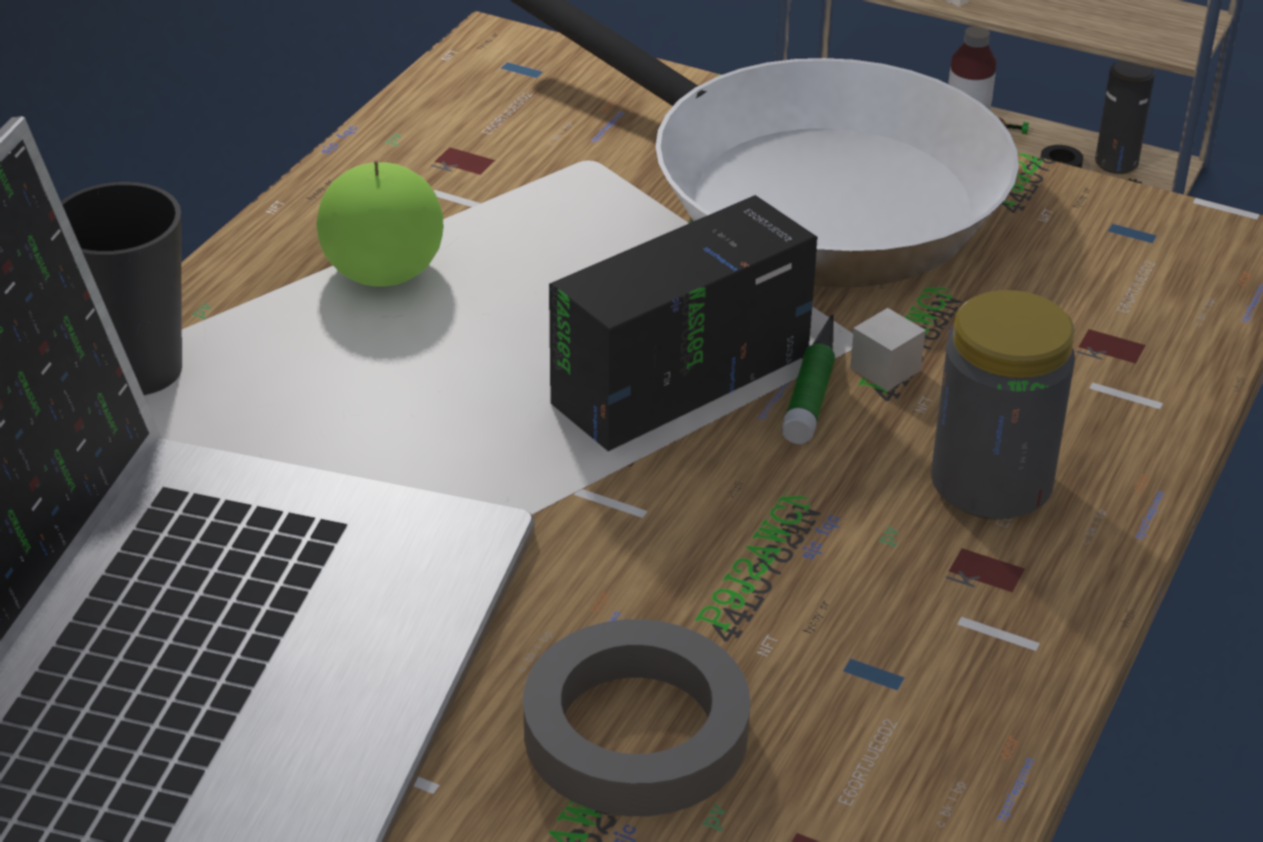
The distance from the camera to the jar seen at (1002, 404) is 1.21 metres.
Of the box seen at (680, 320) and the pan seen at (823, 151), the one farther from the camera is the pan.
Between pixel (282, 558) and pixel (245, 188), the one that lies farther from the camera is pixel (245, 188).
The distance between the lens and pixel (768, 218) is 1.34 metres.
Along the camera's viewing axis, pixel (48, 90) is 2.87 metres out.
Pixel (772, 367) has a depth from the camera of 1.37 metres.
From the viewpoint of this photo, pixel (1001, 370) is 1.20 metres away.
